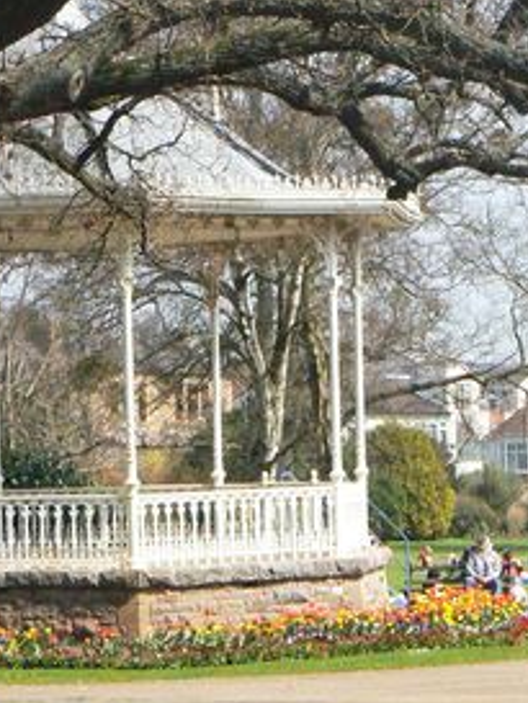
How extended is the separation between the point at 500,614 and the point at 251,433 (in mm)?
17956

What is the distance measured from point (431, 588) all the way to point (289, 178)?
671 cm

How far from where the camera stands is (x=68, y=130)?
29.6 m

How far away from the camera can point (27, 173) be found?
29.7 m

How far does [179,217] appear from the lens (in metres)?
29.7

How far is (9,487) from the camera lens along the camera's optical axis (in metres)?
33.2

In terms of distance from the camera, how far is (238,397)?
5105 cm

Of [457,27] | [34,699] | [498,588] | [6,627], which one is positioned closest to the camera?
[457,27]

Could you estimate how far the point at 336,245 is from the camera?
30986mm

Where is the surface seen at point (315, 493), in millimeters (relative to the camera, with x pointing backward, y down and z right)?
(-30096, 1733, 630)

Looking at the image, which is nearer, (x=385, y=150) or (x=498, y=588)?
(x=385, y=150)

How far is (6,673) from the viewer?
26654 millimetres

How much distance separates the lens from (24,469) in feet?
110

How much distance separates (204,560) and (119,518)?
117 centimetres

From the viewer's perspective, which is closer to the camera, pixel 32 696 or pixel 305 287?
pixel 32 696

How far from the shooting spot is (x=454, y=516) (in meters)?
72.1

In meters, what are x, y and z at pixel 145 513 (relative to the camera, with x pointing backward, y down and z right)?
(-28.87, 1.91, -1.39)

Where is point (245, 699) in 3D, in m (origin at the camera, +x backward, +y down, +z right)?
(-23.24, 3.29, -0.17)

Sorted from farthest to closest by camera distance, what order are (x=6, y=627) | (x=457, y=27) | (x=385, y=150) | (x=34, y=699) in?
(x=6, y=627), (x=34, y=699), (x=385, y=150), (x=457, y=27)

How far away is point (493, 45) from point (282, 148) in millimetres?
27457

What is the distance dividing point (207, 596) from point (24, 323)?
817 inches

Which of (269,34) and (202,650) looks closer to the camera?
(269,34)

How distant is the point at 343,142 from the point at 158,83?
26837 millimetres
